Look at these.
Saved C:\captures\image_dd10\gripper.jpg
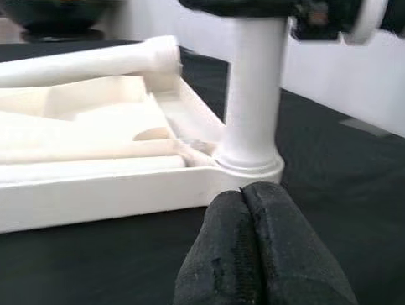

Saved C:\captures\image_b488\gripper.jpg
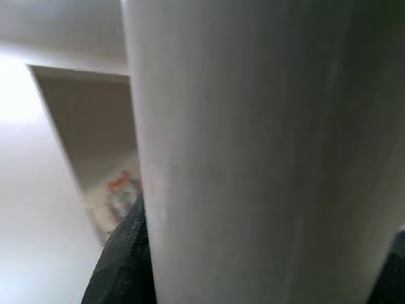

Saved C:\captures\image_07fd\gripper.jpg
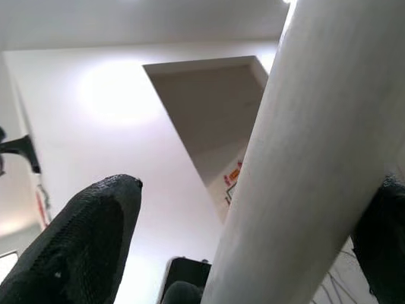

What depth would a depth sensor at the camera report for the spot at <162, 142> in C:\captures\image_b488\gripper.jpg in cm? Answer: 5.7
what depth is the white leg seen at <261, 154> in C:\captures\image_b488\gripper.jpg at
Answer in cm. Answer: 4.8
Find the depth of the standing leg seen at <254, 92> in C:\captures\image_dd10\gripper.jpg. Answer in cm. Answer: 21.7
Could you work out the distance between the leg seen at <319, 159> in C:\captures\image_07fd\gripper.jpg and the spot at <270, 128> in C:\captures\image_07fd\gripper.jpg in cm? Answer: 1.2
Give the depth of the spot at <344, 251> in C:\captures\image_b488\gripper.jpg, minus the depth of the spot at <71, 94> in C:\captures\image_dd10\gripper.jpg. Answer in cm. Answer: -31.8
